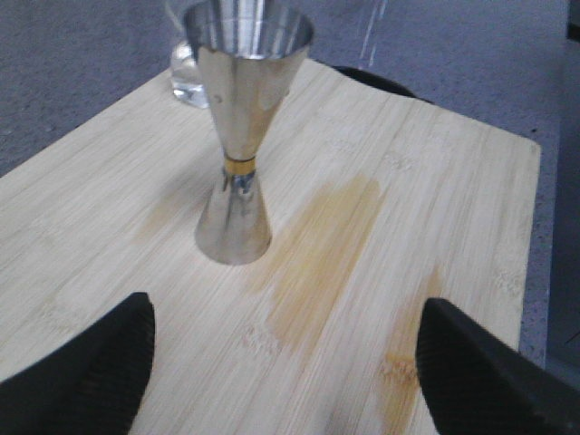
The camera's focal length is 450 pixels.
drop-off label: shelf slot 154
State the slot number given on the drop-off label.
The drop-off label gives slot number 154.

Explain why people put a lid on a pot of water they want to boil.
A lid traps heat and steam, so the water comes to a boil faster.

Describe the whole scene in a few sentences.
A shiny double-ended metal cup with a narrow gold-coloured waist stands on a pale wooden board with rounded corners. Behind it is a clear, glass-like object, and the board rests on a dark bluish-grey surface. Two dark gripper fingers reach in from the bottom of the view.

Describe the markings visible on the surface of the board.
The board has fine grain lines and several darker tan, streak-like patches.

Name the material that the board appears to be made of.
Light-coloured wood

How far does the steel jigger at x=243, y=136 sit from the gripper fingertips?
8.9 centimeters

